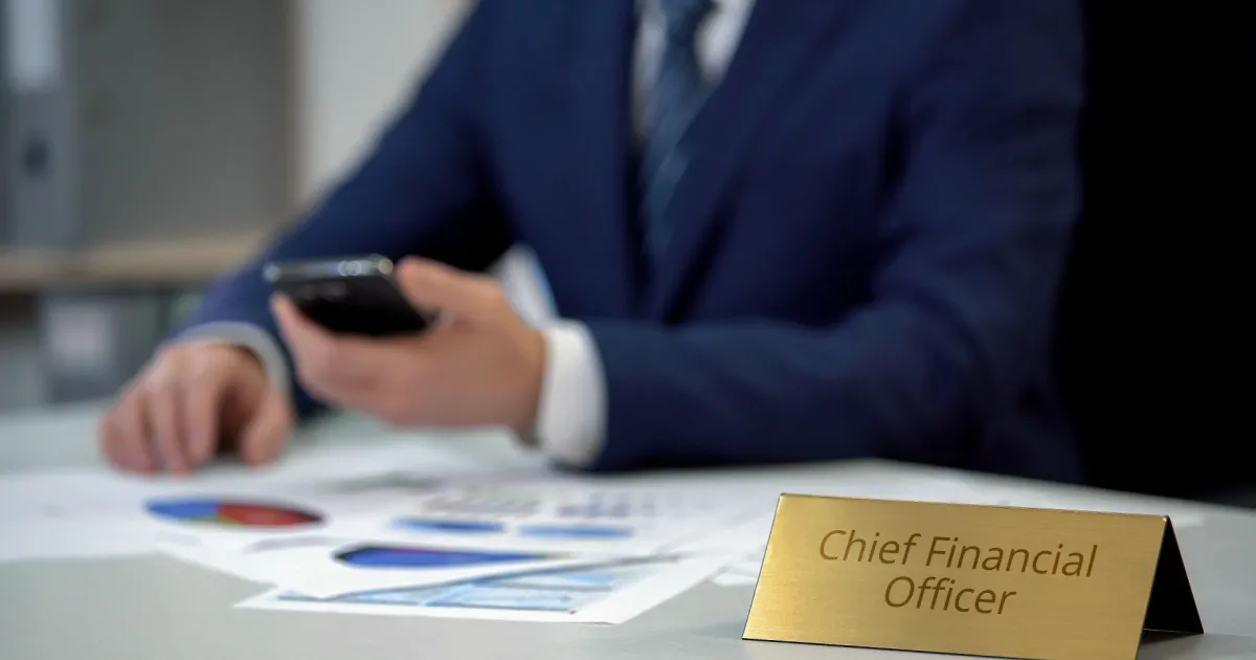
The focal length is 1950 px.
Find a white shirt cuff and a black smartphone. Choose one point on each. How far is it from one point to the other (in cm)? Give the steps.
White shirt cuff: at (572, 396), depth ≈ 105.6 cm
Black smartphone: at (348, 295), depth ≈ 98.2 cm
Gap in the image plane ≈ 12.3 cm
Depth gap = 105.6 - 98.2 = 7.4 cm
Distance = √(gap in the image plane² + depth gap²) = √(12.3² + 7.4²) = 14.4 cm
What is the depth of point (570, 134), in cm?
132.5
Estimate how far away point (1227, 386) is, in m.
1.20
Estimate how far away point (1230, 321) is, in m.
1.20
